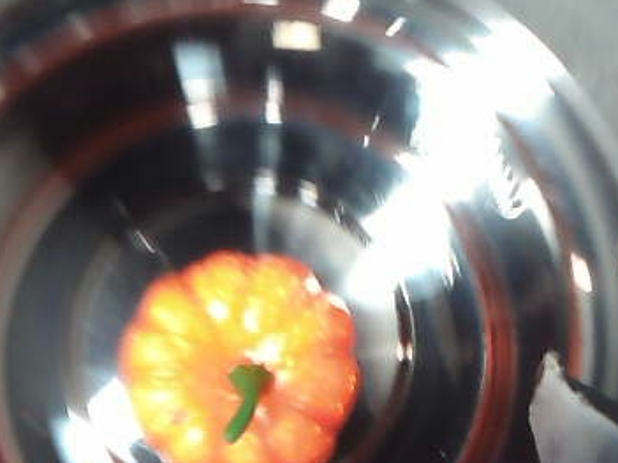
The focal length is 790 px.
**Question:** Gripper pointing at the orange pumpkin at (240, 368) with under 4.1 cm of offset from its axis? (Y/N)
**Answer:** N

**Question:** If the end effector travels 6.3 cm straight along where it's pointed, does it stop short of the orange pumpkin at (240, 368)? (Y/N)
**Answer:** Y

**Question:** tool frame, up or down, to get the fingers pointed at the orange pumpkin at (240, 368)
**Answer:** down

